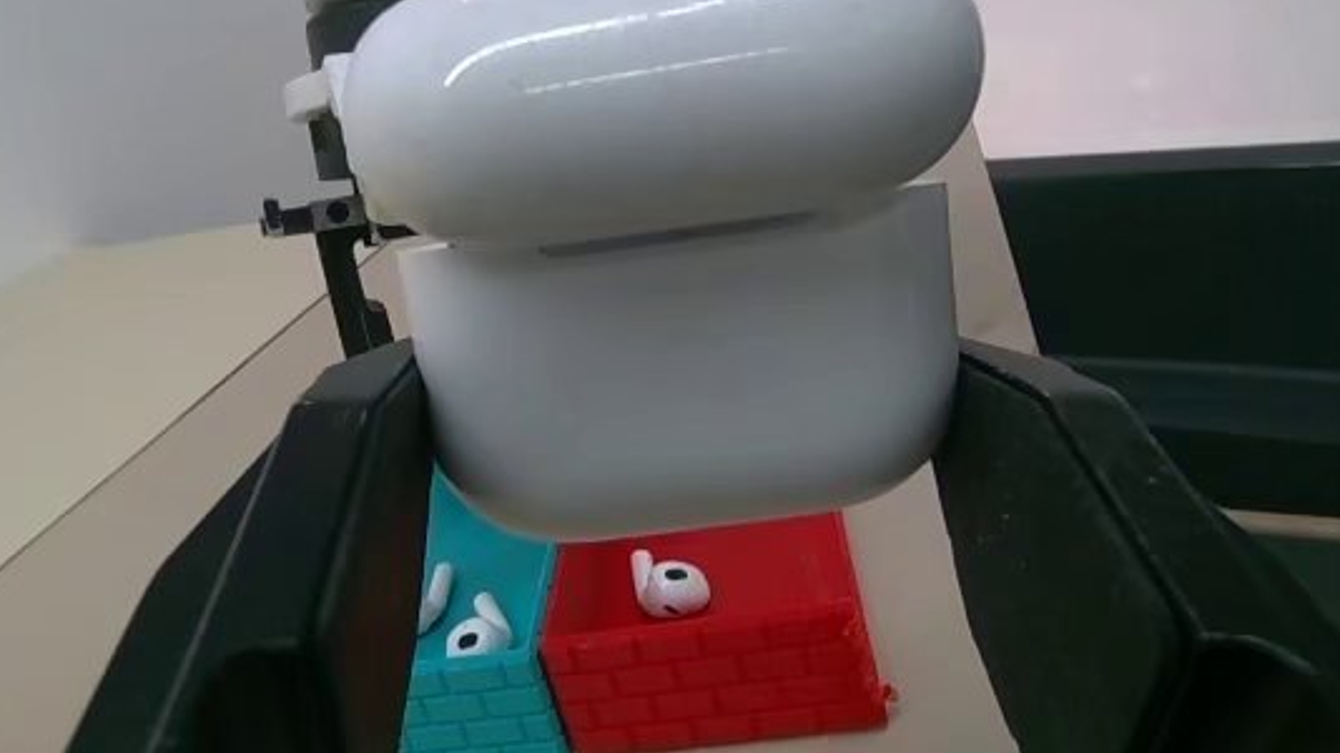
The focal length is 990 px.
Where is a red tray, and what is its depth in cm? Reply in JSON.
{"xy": [774, 663], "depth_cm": 21.2}
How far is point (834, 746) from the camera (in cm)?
21.3
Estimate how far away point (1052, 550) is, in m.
0.072
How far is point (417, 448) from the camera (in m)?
0.091
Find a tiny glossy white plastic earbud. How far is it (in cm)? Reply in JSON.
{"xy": [440, 603], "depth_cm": 28.1}
